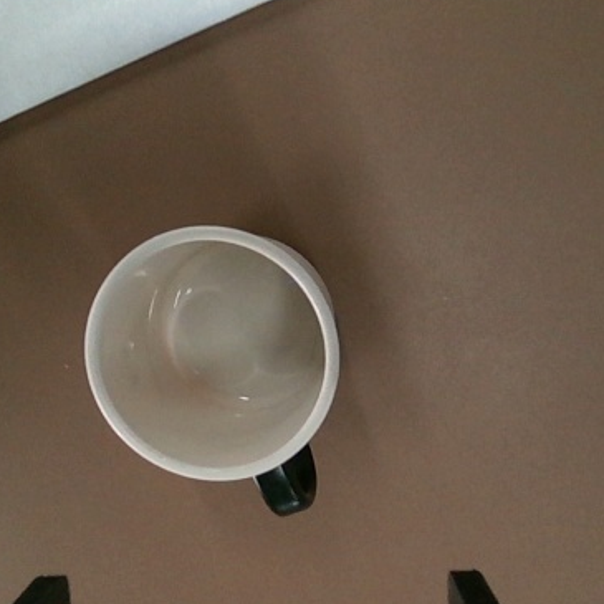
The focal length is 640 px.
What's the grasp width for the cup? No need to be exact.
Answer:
About 9 cm.
